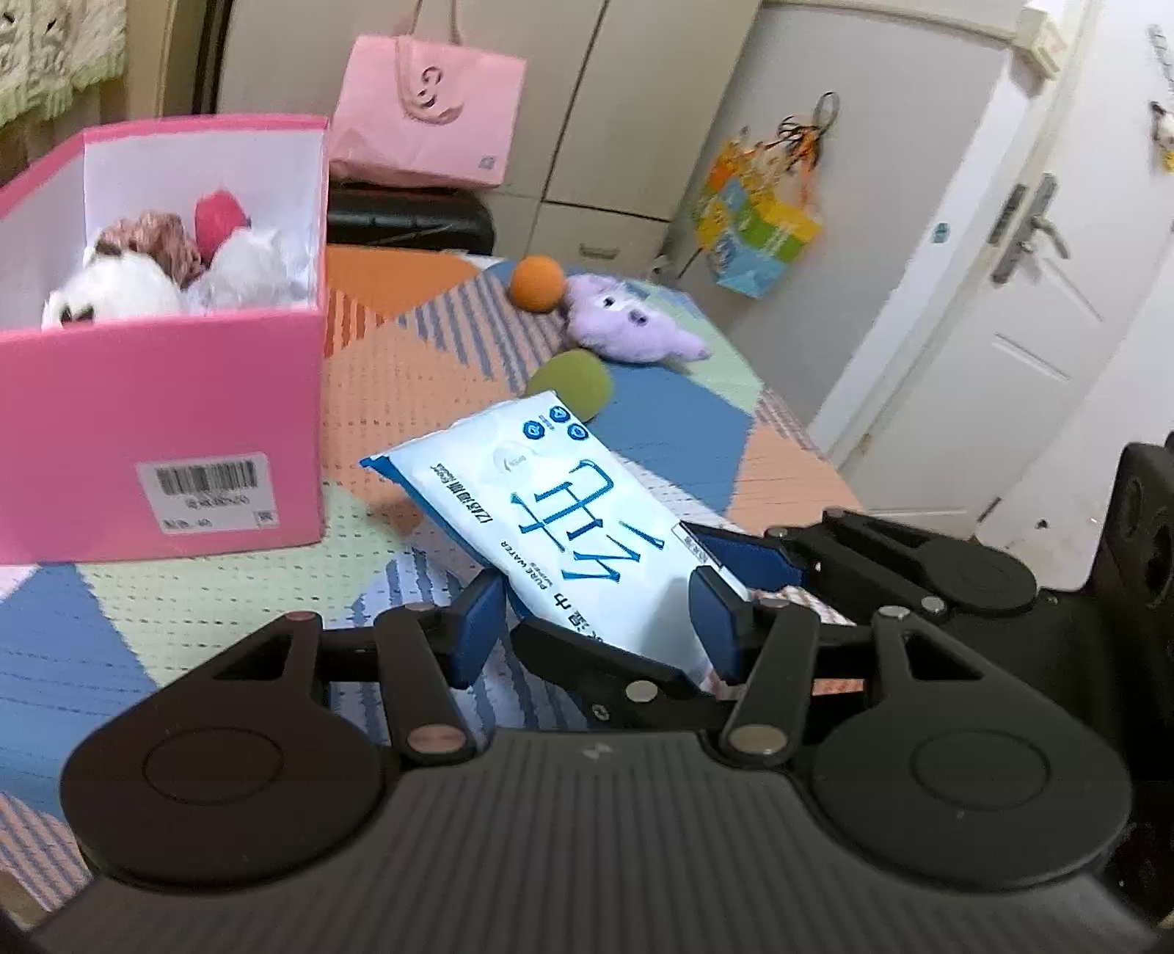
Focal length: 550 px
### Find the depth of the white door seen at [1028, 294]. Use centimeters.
73.7 centimeters

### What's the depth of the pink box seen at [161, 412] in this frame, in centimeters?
12.6 centimeters

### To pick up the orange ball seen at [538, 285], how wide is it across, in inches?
1.6 inches

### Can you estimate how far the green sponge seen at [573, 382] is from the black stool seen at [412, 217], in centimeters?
68.5 centimeters

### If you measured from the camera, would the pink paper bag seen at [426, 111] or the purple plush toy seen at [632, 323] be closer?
the purple plush toy

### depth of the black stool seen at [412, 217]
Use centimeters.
81.1 centimeters

